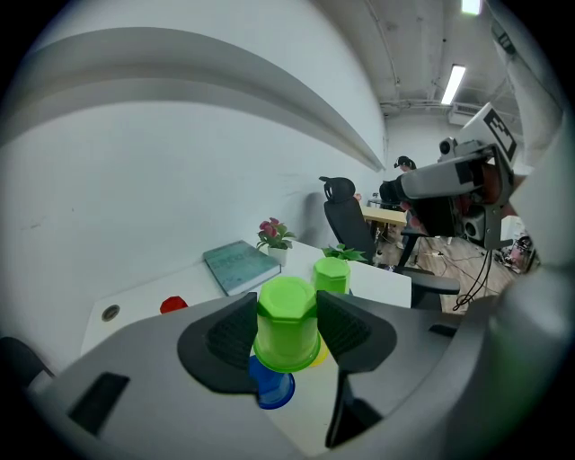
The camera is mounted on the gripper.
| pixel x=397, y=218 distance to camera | 107.0 centimeters |
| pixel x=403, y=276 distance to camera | 33.0 centimeters |
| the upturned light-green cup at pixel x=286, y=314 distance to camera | 8.2 centimeters |
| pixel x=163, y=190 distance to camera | 31.8 centimeters |
